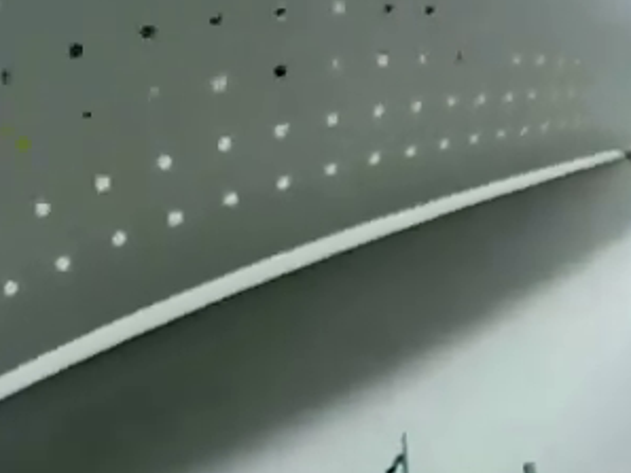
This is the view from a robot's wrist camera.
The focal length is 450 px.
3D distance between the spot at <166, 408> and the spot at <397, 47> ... 18.5 centimeters
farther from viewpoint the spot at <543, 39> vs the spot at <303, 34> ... the spot at <543, 39>
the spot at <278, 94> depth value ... 18.0 centimeters
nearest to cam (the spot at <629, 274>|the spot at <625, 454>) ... the spot at <625, 454>
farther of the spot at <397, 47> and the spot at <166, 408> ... the spot at <397, 47>
